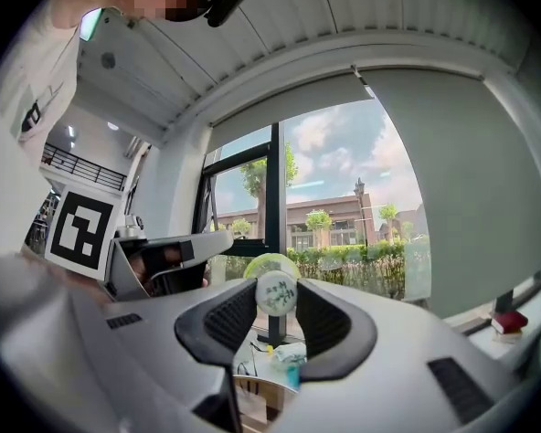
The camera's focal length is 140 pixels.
> Can you tell me which is farther away, the point at (274, 286) or the point at (222, 163)?
The farther one is the point at (222, 163).
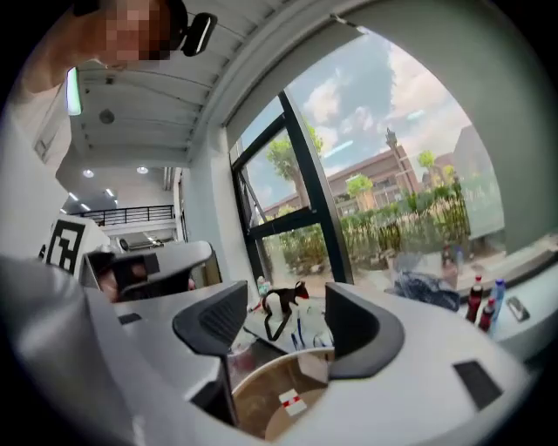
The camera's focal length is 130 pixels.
> Can you tell me which is farther away, the point at (271, 105) or the point at (327, 142)?
The farther one is the point at (271, 105).
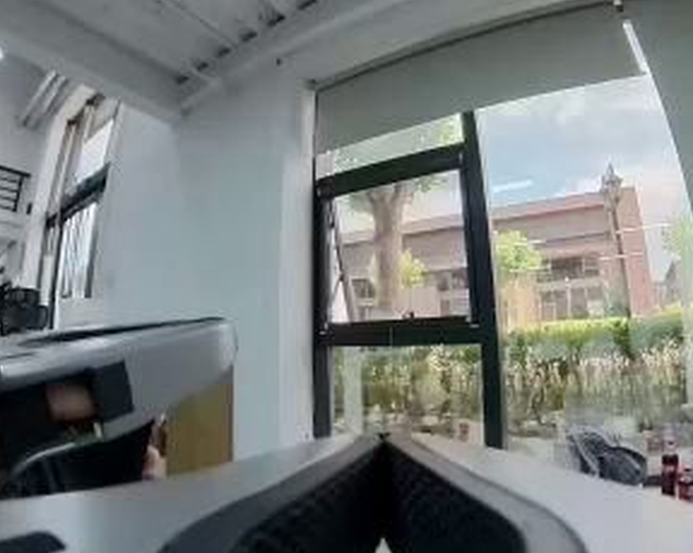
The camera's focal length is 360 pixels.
> Can you tell me which is farther away, the point at (205, 22) or the point at (451, 85)?
The farther one is the point at (205, 22).
